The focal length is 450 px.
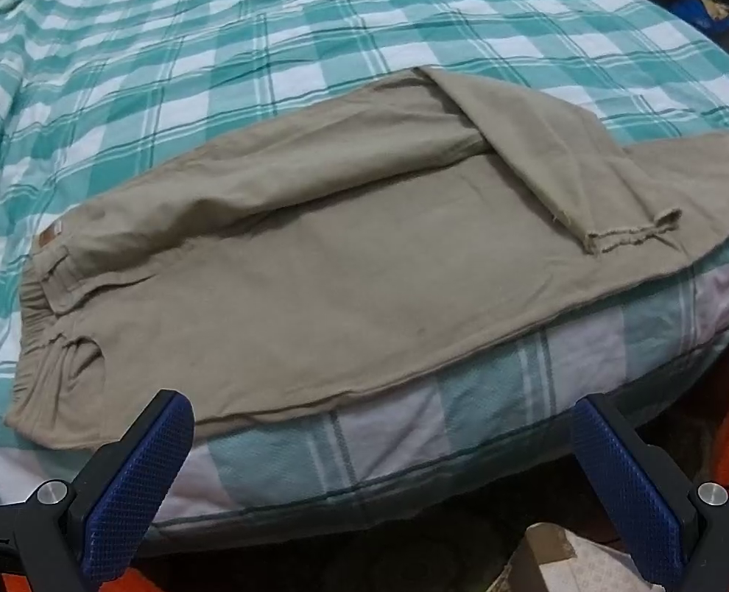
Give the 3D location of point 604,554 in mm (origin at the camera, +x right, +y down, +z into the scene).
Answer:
(159, 179, 239)

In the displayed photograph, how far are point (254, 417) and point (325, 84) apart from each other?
0.48 m

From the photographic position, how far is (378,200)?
447mm

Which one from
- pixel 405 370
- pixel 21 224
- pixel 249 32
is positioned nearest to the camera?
pixel 405 370

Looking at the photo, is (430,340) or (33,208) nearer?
(430,340)

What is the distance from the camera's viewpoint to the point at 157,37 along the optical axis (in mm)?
801

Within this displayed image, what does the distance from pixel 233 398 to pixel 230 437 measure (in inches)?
1.16

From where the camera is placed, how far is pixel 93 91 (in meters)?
0.68

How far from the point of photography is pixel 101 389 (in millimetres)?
322

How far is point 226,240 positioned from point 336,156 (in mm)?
146

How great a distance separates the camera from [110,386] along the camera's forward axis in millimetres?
326

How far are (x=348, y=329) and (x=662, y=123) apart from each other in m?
0.53

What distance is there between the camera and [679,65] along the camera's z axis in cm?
58.4

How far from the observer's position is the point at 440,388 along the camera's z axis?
0.33m

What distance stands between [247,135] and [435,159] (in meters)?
0.24

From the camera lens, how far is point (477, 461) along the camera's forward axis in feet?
1.16

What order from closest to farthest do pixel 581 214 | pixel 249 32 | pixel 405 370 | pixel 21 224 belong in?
1. pixel 405 370
2. pixel 581 214
3. pixel 21 224
4. pixel 249 32

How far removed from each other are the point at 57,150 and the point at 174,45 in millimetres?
337

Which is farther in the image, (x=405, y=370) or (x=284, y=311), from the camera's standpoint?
(x=284, y=311)

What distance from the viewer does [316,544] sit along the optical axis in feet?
2.24

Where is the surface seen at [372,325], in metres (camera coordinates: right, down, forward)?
(0.006, 0.023, 0.352)

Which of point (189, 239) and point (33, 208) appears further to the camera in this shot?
point (33, 208)

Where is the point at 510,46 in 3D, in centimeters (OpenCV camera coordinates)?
(23.8, -40.5, 63.2)
